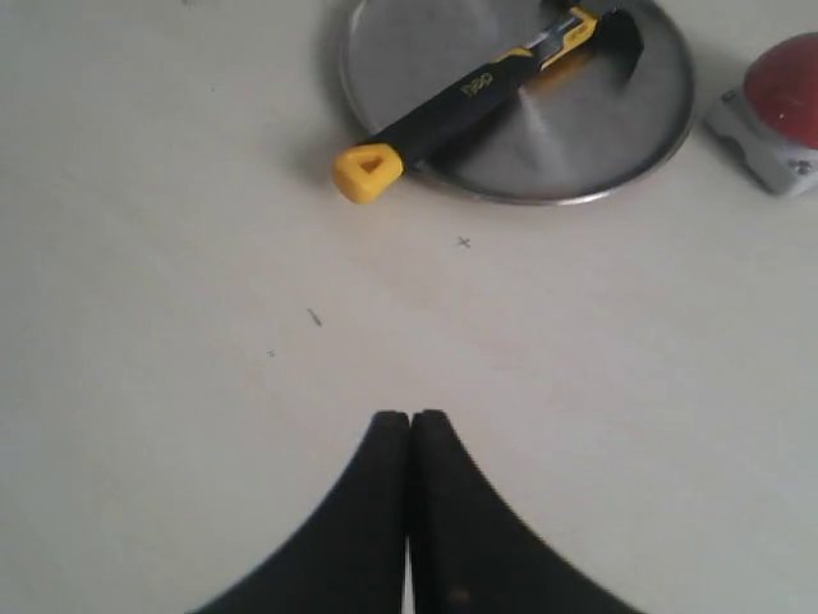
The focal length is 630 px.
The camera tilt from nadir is 27°.
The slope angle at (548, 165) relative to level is 3°.
